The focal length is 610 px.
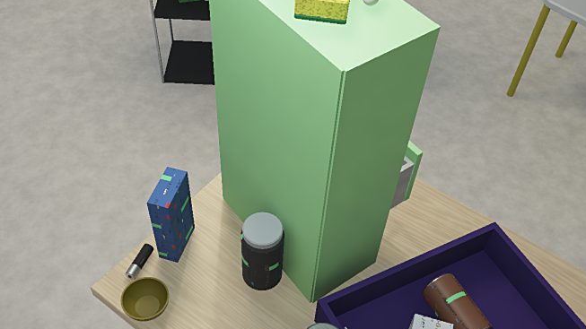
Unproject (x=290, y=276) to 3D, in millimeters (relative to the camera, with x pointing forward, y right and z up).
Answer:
(1128, -5, -207)

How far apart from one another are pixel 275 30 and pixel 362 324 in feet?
1.835

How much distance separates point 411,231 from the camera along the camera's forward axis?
3.998 ft

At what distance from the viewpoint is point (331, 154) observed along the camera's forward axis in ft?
2.642

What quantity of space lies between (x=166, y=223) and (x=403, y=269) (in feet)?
1.379

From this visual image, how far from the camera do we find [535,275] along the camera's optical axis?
3.531 ft

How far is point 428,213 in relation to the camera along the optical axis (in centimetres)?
125.0

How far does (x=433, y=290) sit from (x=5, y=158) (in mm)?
1727

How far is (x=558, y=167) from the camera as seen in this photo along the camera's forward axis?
2.293m

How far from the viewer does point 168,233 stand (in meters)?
1.078

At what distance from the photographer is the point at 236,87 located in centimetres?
95.5

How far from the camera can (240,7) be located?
2.728 feet

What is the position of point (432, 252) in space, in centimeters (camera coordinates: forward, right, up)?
(109.9, 24.9, -15.8)
